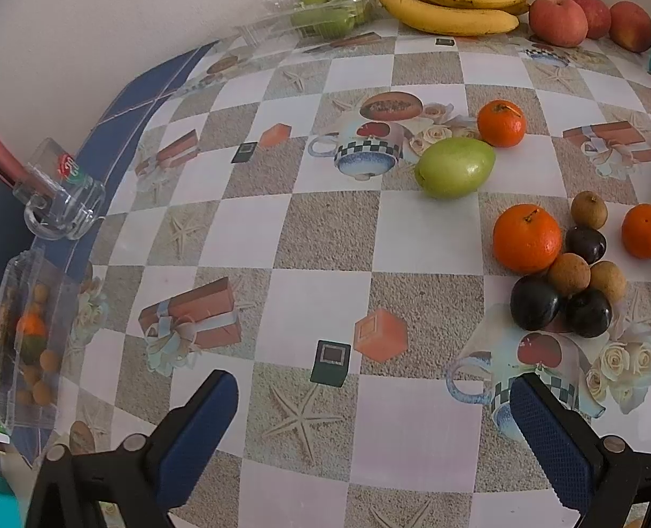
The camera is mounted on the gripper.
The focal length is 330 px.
What's the distance to the surface at [227, 491] from the camera position?
A. 0.162 meters
B. 0.254 meters
A
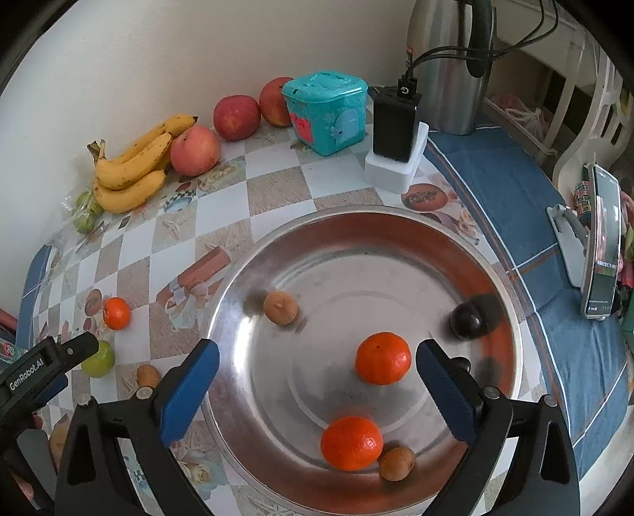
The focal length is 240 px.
What's the distance to the surface at [261, 77] from the camera position?
A. 0.303 meters
B. 0.140 meters
C. 0.065 meters
D. 0.030 meters
A
